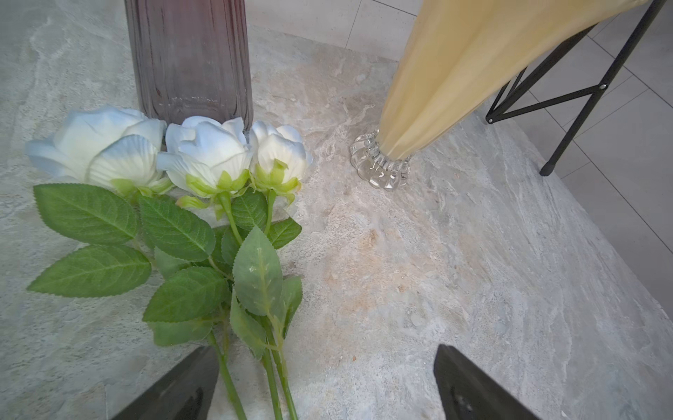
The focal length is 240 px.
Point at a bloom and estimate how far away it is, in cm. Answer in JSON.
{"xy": [103, 147], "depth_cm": 15.8}
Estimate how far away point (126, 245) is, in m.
0.165
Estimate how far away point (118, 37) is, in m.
0.277
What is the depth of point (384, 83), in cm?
43.7
